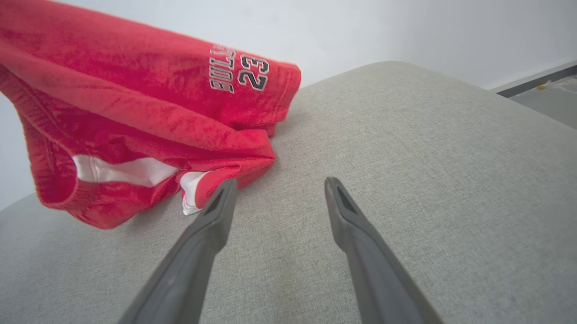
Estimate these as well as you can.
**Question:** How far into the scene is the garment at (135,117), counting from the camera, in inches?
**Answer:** Approximately 6.9 in

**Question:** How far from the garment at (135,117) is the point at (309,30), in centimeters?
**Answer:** Approximately 50.5 cm

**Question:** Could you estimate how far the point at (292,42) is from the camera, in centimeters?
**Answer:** Approximately 54.0 cm

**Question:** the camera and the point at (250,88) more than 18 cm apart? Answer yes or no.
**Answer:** Yes

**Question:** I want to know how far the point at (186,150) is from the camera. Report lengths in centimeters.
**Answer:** Approximately 21.8 cm

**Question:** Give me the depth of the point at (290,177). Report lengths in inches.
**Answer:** Approximately 9.5 in

